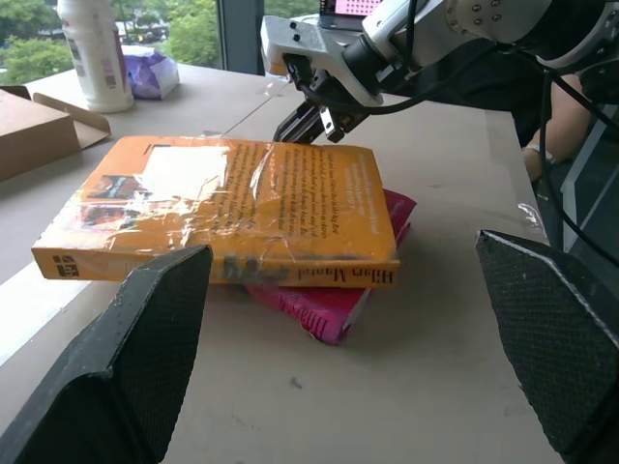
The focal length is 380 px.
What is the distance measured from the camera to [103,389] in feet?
0.19

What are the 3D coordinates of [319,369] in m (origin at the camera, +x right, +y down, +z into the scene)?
(0.006, 0.084, 0.235)

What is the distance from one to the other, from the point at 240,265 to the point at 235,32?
2.852ft

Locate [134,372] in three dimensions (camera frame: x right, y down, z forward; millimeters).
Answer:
(-29, 23, 62)

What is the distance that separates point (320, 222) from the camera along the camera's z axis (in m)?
0.27

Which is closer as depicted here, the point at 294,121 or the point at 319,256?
the point at 319,256

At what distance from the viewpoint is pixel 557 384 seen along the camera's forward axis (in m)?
0.07

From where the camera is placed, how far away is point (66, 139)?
1.392 feet

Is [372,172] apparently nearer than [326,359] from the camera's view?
No

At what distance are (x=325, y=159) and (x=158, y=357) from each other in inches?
11.33

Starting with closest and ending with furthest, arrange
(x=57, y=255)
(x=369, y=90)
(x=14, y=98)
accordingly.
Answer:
(x=57, y=255) → (x=369, y=90) → (x=14, y=98)

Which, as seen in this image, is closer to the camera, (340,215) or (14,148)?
(340,215)

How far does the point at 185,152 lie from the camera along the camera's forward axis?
0.33 metres

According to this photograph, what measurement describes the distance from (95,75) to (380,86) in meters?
0.40

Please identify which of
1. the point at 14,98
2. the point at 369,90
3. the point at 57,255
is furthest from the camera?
the point at 14,98

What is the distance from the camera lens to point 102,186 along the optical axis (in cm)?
28.1

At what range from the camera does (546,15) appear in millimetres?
259

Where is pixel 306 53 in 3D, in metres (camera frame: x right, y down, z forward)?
(-0.003, -0.134, 0.283)

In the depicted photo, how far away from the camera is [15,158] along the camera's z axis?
384 mm

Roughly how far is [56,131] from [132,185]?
20.6 cm

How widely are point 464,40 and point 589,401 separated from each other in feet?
0.96

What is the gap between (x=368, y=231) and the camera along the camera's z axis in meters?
0.27
